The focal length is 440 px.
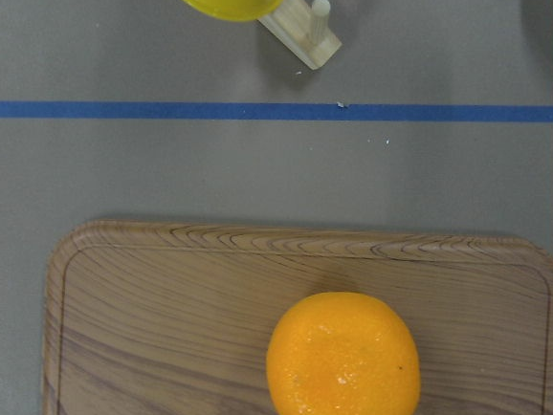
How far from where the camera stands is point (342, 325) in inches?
8.22

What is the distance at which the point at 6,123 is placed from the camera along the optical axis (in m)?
0.270

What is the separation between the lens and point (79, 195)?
270 mm

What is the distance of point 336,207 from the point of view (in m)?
0.270

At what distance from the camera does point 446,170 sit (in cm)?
26.9

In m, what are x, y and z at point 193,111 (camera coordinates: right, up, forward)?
(-0.050, 0.058, 0.269)

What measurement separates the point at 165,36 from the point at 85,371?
0.664 ft

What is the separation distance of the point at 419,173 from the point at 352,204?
0.147 ft

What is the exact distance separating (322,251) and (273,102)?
0.310ft

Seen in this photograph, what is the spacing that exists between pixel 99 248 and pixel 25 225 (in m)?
0.054

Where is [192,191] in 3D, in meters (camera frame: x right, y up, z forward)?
(-0.051, 0.010, 0.270)

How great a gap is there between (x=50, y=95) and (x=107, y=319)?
0.139m

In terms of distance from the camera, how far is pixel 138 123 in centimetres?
26.9

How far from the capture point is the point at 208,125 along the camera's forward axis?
269 millimetres

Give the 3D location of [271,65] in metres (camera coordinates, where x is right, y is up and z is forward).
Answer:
(-0.003, 0.086, 0.268)

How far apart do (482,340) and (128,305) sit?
0.675 ft

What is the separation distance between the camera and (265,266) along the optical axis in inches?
10.04

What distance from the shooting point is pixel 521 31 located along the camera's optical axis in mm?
267
